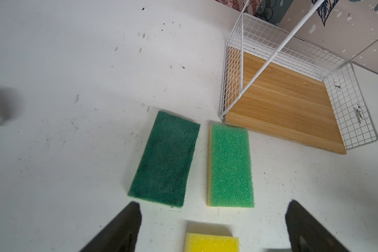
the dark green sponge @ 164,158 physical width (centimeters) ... 6.5
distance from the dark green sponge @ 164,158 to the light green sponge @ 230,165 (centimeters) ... 10.0
